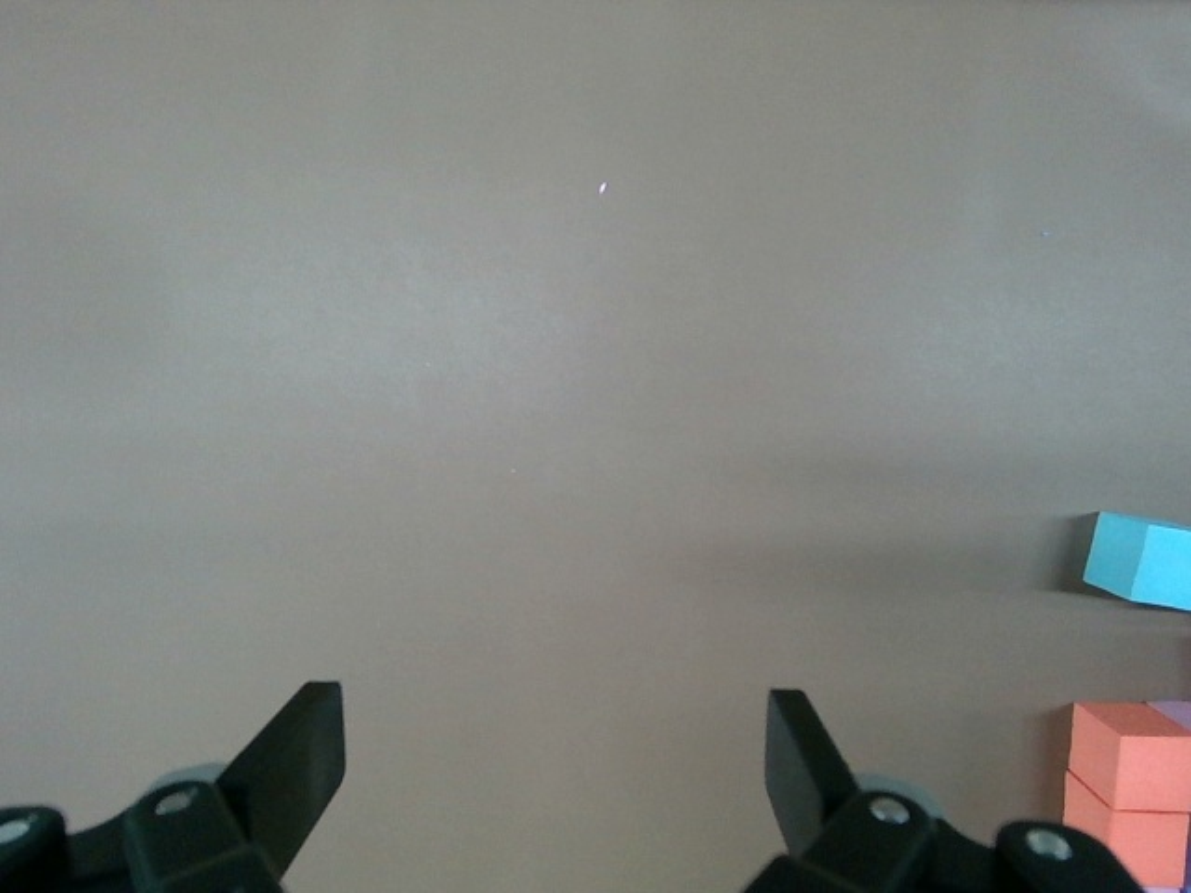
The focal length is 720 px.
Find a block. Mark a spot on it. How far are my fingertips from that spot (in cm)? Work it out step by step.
Where the fingertips would meet: at (556, 727), depth ~ 16.4 cm
Block: at (1139, 557), depth ~ 53.5 cm
Ahead = object depth - fingertip depth = 53.5 - 16.4 = 37.1 cm
Right of the fingertips ~ 41.4 cm
Down from the fingertips ~ 1.5 cm
Total distance = sqrt(ahead**2 + right**2 + down**2) = sqrt(37.1**2 + 41.4**2 + 1.5**2) = 55.6 cm
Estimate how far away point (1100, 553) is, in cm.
58.2
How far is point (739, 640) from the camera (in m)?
0.626
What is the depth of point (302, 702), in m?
0.138
